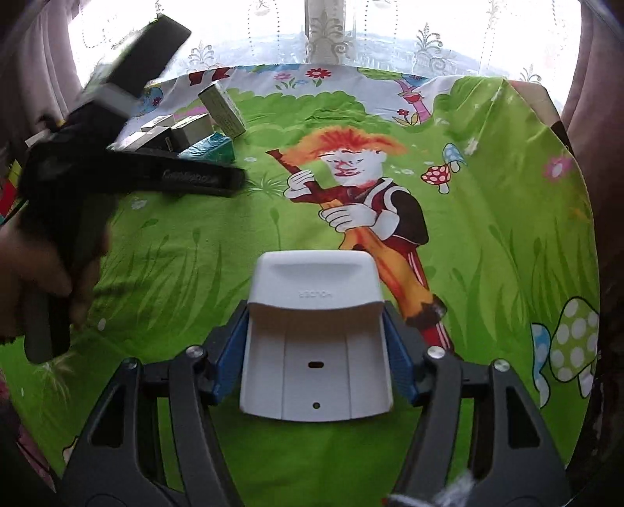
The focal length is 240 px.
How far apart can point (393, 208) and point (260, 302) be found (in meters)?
0.126

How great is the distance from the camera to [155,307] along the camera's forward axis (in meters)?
0.124

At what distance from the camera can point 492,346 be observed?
10.3 centimetres

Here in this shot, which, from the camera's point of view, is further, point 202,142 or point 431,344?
point 202,142

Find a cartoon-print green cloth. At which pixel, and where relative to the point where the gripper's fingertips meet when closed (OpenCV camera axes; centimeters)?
[187, 250], offset (-9.1, -3.2, 2.4)

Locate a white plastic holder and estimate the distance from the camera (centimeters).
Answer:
(316, 312), 10.0 centimeters

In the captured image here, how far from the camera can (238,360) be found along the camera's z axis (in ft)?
0.282

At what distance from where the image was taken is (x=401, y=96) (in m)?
0.309

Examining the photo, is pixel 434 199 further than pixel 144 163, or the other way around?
pixel 434 199

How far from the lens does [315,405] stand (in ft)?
0.282

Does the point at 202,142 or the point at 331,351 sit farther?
the point at 202,142

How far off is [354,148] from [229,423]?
25.2 cm

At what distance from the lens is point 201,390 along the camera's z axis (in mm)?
58

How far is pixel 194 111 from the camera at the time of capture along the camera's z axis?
13.63 inches

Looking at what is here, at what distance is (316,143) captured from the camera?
24.2 centimetres

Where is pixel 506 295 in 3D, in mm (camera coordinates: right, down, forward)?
(124, 34, 116)

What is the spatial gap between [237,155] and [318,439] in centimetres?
25.3

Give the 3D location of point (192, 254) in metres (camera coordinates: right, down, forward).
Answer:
(-0.085, 0.008, 0.151)

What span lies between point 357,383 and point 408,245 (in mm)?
99
